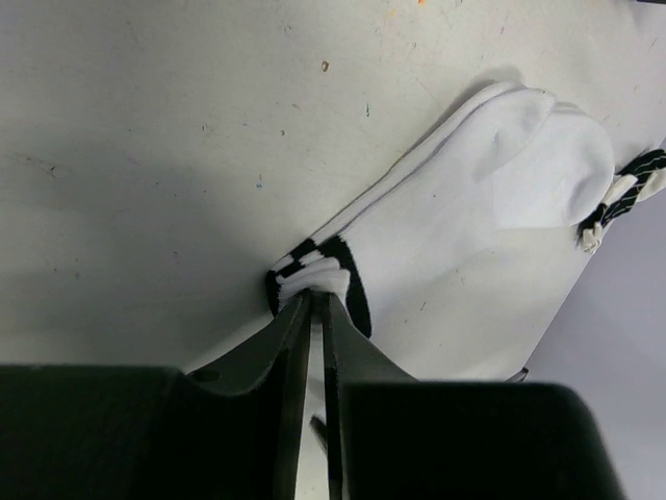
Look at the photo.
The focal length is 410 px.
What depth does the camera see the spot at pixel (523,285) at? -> 40.0 cm.
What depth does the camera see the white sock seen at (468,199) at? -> 21.3 cm.
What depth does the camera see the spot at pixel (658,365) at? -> 56.5 cm.
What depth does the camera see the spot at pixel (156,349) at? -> 12.8 cm.
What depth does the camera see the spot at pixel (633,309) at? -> 58.4 cm.
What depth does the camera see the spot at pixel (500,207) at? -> 24.5 cm.
